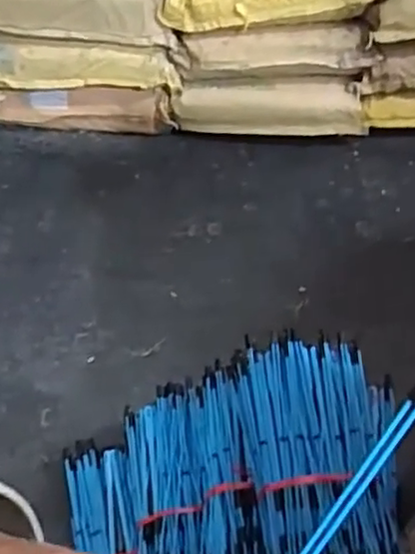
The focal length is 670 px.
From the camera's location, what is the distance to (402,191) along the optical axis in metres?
1.36

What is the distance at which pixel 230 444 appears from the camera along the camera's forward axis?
0.77 metres

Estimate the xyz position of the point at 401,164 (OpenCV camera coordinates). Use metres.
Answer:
(0.412, -0.240, 1.406)

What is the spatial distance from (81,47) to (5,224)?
1.246 feet

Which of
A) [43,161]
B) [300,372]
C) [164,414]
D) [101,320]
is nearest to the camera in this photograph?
[300,372]

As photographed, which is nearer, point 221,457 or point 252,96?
point 221,457

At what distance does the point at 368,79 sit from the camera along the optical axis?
4.386 ft

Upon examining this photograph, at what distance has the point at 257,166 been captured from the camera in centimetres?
141.6

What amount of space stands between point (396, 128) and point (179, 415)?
0.86 metres

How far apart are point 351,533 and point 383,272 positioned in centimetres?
65.5

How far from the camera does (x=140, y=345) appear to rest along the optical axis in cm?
115.1

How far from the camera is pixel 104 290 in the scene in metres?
1.24

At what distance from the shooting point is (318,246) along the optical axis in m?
1.30

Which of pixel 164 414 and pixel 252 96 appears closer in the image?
pixel 164 414

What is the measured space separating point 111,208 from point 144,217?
0.09m

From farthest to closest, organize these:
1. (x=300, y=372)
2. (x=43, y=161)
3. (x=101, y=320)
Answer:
1. (x=43, y=161)
2. (x=101, y=320)
3. (x=300, y=372)

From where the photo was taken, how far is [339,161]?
4.645ft

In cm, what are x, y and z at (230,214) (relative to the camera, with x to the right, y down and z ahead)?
(4.8, -12.7, 134.8)

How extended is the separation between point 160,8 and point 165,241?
44.9 centimetres

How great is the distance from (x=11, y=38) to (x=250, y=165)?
0.54 m

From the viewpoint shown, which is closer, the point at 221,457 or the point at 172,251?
the point at 221,457

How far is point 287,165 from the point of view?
141.7 centimetres

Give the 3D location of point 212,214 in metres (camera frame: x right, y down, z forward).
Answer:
(0.012, -0.127, 1.348)
